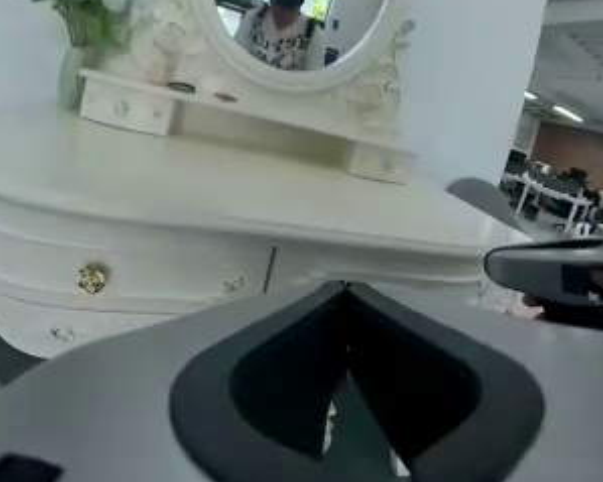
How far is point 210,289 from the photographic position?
0.377 m

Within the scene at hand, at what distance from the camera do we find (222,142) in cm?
60.2

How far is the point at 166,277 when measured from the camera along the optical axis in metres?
0.349

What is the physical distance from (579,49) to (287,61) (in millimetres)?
4030

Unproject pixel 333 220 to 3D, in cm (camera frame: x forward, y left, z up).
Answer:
(39.1, -4.1, 2.5)

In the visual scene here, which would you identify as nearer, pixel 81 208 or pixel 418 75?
pixel 81 208

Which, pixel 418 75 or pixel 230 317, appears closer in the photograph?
pixel 230 317

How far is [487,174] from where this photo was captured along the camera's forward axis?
949 mm

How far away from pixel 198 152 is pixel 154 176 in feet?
0.504

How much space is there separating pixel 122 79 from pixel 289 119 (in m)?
0.333

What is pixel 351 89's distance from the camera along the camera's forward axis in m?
0.643

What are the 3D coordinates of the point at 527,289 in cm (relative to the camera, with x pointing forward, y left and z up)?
(18.1, -14.9, -4.2)

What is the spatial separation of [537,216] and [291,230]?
636.5 centimetres

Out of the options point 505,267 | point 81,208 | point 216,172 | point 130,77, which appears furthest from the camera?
point 130,77

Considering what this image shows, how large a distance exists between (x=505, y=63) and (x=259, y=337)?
1102 mm

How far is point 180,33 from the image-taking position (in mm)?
499

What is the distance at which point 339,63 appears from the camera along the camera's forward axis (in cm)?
60.2

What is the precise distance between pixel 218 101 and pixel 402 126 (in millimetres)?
492

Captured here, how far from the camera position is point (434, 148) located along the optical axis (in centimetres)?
81.7

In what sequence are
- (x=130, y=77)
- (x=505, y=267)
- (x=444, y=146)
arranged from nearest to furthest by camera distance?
(x=505, y=267), (x=130, y=77), (x=444, y=146)

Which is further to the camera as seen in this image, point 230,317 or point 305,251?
point 305,251

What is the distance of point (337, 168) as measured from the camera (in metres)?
0.649

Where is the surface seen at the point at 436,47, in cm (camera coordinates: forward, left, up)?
(65.1, -36.7, 50.9)
